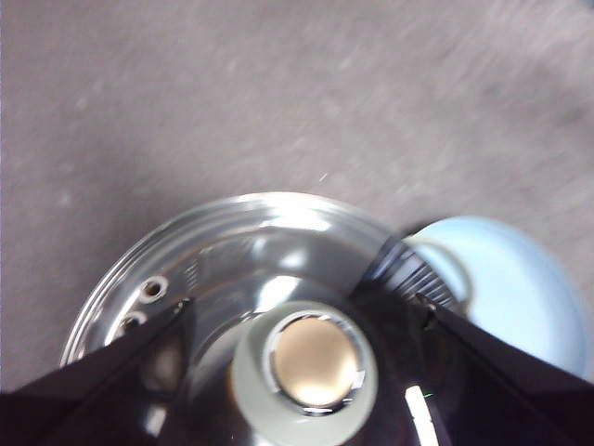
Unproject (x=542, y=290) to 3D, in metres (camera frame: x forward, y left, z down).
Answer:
(0.449, -0.253, 0.071)

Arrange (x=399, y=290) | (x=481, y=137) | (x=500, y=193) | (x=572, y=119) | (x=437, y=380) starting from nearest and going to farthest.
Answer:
(x=437, y=380) → (x=399, y=290) → (x=500, y=193) → (x=481, y=137) → (x=572, y=119)

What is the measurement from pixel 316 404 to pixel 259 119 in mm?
391

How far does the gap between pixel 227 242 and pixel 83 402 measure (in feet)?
0.697

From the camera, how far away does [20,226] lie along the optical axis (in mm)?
396

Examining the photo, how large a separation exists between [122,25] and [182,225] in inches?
15.86

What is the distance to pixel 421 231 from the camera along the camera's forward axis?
44.8 centimetres

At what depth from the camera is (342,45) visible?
602mm

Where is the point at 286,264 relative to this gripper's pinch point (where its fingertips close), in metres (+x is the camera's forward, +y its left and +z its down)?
(0.179, 0.013, 0.003)

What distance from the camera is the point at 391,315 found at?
0.307 meters

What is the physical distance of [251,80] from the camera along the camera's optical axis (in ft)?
1.765

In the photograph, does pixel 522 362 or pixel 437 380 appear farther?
pixel 437 380

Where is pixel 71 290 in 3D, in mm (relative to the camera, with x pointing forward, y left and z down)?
(375, 205, 59)

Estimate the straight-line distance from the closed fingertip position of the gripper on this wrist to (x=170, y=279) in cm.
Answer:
15.7

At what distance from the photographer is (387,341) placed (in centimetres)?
31.0

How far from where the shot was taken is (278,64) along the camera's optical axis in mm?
560

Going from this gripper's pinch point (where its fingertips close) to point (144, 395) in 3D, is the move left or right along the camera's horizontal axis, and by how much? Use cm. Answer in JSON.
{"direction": "left", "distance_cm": 3.7}

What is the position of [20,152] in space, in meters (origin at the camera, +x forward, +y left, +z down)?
(0.433, 0.290, -0.072)

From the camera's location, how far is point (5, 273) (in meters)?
0.373

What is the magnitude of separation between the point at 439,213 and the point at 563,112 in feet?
0.942

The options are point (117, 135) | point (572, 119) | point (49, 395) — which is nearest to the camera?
point (49, 395)

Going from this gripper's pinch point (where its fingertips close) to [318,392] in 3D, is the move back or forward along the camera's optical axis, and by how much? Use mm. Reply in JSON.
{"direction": "forward", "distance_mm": 49}

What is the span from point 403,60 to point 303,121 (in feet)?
0.650

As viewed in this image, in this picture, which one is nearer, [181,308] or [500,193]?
[181,308]

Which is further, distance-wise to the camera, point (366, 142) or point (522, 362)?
point (366, 142)

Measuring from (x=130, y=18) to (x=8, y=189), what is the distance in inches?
11.16

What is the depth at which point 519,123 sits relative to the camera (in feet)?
1.906
